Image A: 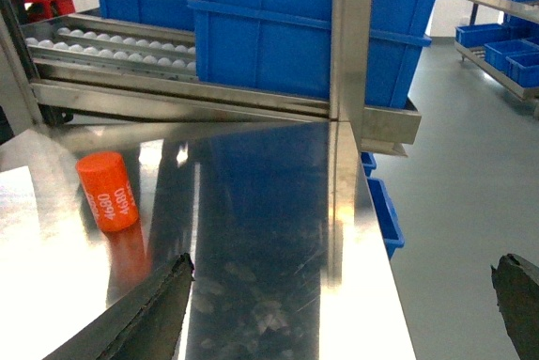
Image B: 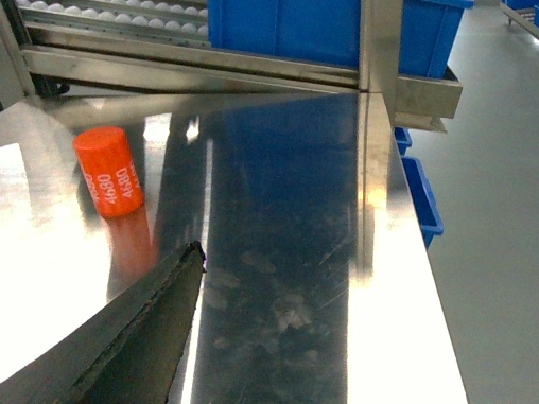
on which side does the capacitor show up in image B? left
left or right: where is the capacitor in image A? left
